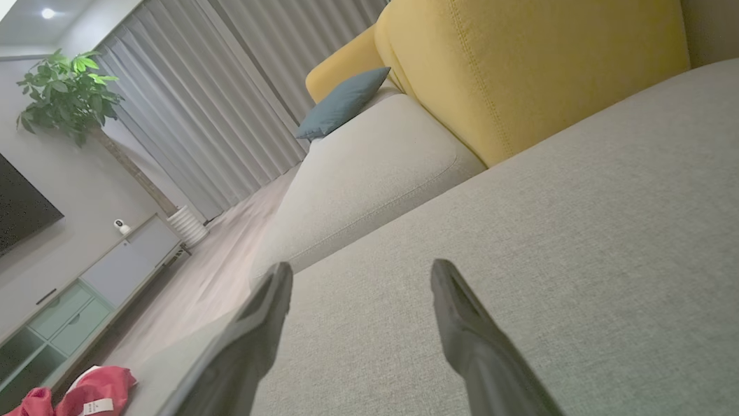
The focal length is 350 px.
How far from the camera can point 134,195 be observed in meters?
3.346

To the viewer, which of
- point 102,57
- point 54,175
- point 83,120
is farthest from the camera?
point 102,57

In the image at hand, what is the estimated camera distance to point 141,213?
3.302 metres

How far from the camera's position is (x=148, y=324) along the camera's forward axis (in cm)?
212.8

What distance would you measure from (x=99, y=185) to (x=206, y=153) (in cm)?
115.7

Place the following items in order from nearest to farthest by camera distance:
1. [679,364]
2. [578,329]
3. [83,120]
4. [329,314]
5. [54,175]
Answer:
1. [679,364]
2. [578,329]
3. [329,314]
4. [54,175]
5. [83,120]

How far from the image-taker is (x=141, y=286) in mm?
2504

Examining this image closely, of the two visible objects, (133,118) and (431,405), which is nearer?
(431,405)

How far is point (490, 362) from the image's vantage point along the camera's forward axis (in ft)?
0.236

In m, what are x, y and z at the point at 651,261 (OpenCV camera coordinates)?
(0.179, 0.034, 0.218)

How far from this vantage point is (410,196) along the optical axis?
655mm

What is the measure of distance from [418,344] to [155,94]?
4352mm

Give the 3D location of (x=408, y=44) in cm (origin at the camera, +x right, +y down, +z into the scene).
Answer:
(10.1, -43.0, 96.2)

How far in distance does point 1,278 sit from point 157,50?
2558 millimetres

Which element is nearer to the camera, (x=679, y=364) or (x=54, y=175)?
(x=679, y=364)

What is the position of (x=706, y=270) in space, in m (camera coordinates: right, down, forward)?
(0.194, 0.036, 0.195)

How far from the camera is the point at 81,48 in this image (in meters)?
3.442

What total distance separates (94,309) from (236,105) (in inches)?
96.09

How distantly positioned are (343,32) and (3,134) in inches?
117.32

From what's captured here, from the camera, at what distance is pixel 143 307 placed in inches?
99.62

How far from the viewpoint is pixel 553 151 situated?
40.8 centimetres

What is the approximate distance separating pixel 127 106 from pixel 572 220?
4.565m

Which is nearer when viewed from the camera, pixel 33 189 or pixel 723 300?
pixel 723 300
